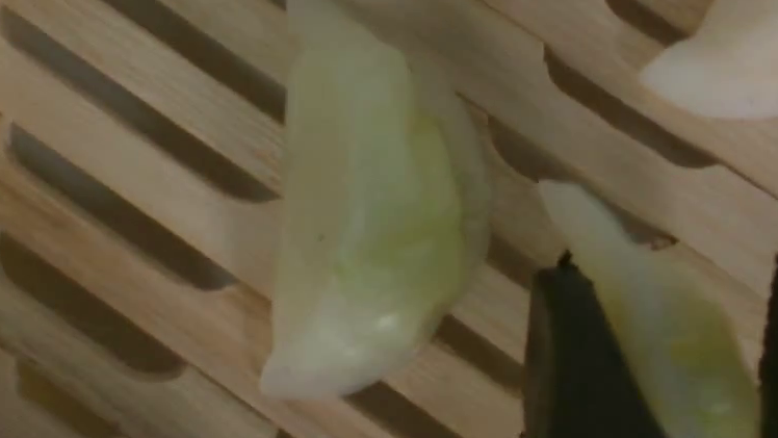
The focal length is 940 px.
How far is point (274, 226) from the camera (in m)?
0.140
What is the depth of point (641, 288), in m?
0.125
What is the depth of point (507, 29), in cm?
14.1
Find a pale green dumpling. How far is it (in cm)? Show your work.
Position in the image: (387, 191)
Endpoints: (369, 384), (393, 48)
Size in the image = √((393 − 369)² + (384 − 48)²) = 337 px
True size ≈ 4.6 cm
Depth = focal length × true size ÷ size in the image = 940 × 4.6 ÷ 337 = 12.8 cm
